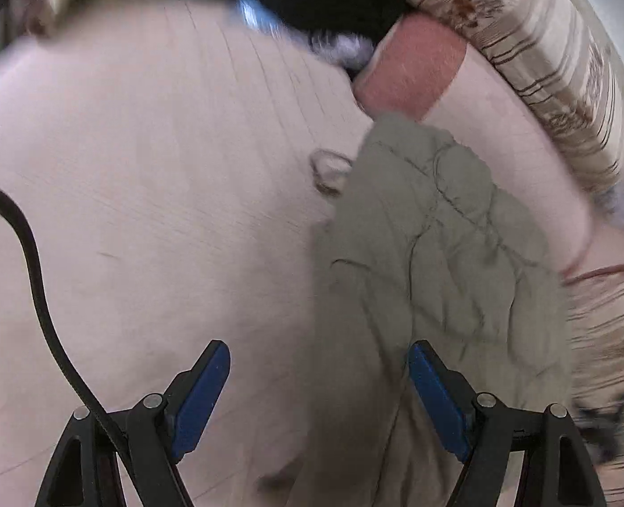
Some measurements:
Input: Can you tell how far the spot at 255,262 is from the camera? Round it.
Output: 0.18 m.
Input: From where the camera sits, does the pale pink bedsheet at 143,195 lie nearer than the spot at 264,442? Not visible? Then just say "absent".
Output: No.
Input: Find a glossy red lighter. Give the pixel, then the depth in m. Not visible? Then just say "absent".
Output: absent
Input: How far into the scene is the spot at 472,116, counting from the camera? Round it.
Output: 0.35 m.
